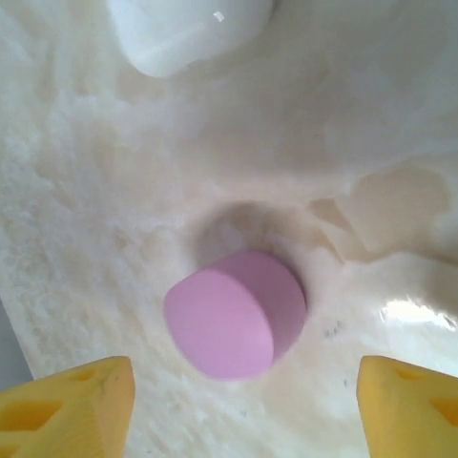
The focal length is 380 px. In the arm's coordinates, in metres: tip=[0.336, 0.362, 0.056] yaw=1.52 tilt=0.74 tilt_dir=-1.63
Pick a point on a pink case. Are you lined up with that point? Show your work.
Pink case: pixel (236, 313)
Spot straight below the gripper: (336, 298)
Offset right in the picture ~ -0.021 m
Offset up in the picture ~ -0.002 m
Picture right, in the arm's axes = (cos(yaw), sin(yaw)) = (cos(1.52), sin(1.52)) = (0.051, 0.999)
Picture up, in the arm's axes = (-sin(yaw), cos(yaw)) = (-0.999, 0.051)
Move = offset right * picture right + offset up * picture up = -0.021 * (0.051, 0.999) + (-0.002) * (-0.999, 0.051) = (0.001, -0.021) m
New position = tip + move = (0.336, 0.362) + (0.001, -0.021) = (0.337, 0.341) m
Length of the move = sqrt(0.001**2 + (-0.021)**2) = 0.021 m
Lined up (within 0.02 m)? 0.021 >= 0.02, so no
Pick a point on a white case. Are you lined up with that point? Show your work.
White case: pixel (188, 30)
Spot straight below the gripper: (336, 298)
Offset right in the picture ~ -0.043 m
Offset up in the picture ~ 0.079 m
Picture right, in the arm's axes = (cos(yaw), sin(yaw)) = (cos(1.52), sin(1.52)) = (0.051, 0.999)
Picture up, in the arm's axes = (-sin(yaw), cos(yaw)) = (-0.999, 0.051)
Move = offset right * picture right + offset up * picture up = -0.043 * (0.051, 0.999) + 0.079 * (-0.999, 0.051) = (-0.081, -0.039) m
New position = tip + move = (0.336, 0.362) + (-0.081, -0.039) = (0.255, 0.323) m
Length of the move = sqrt((-0.081)**2 + (-0.039)**2) = 0.090 m
Lined up (within 0.02 m)? 0.090 >= 0.02, so no
